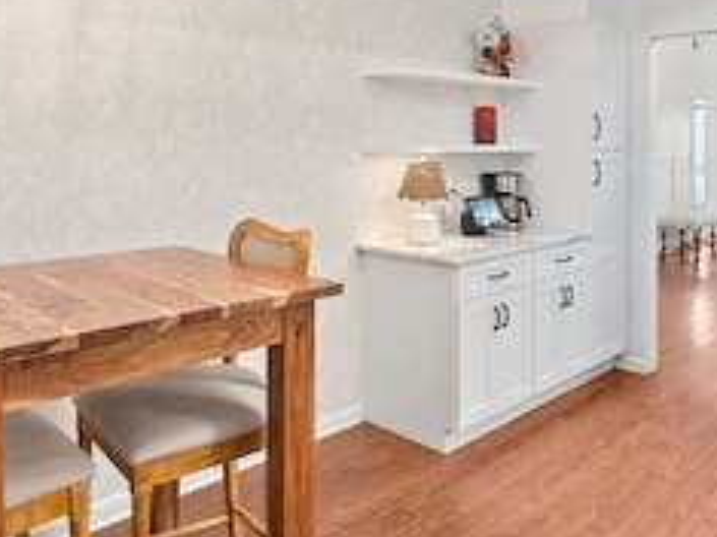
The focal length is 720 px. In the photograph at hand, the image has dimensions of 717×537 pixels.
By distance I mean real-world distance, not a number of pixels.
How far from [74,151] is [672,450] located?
2.89 metres

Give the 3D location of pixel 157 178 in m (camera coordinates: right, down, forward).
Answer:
(-0.79, -0.38, 2.89)

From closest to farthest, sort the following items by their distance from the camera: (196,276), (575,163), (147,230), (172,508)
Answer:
1. (196,276)
2. (172,508)
3. (147,230)
4. (575,163)

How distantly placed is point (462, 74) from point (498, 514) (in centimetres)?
212

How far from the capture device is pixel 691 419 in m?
3.77

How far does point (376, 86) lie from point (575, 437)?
199 cm

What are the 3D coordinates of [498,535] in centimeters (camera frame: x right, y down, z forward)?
(52, 93, 275)

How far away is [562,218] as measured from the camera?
13.7 feet

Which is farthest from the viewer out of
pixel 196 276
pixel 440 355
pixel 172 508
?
pixel 440 355

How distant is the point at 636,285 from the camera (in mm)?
4490

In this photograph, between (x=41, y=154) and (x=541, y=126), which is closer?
(x=41, y=154)

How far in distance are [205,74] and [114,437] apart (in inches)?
64.4

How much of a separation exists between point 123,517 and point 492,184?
2.65 metres

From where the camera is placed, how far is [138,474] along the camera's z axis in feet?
5.80

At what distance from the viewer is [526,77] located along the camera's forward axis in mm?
4246

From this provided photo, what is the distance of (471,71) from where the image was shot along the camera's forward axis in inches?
164

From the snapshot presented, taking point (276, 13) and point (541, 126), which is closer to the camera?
point (276, 13)

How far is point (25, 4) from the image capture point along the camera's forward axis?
2447 mm

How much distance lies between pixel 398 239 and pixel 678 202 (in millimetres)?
6928

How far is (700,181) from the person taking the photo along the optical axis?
398 inches

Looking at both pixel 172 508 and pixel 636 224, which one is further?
pixel 636 224

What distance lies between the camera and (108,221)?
2.77 metres

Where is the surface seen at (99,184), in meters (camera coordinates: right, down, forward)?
(-0.95, -0.34, 2.73)
